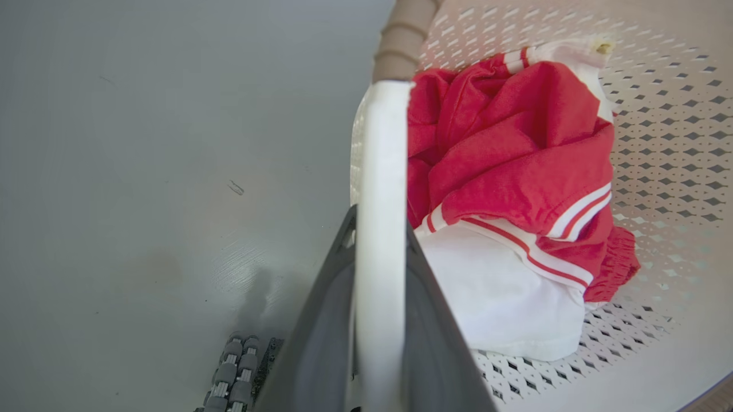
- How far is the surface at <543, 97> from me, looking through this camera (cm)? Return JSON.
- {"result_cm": 16.6}
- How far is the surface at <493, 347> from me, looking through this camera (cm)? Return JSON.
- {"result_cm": 17.1}
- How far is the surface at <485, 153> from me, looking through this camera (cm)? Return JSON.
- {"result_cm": 16.1}
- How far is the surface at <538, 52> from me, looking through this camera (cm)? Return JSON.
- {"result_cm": 17.8}
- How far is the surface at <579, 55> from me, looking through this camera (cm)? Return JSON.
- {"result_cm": 17.7}
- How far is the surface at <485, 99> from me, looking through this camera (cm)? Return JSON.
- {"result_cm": 19.0}
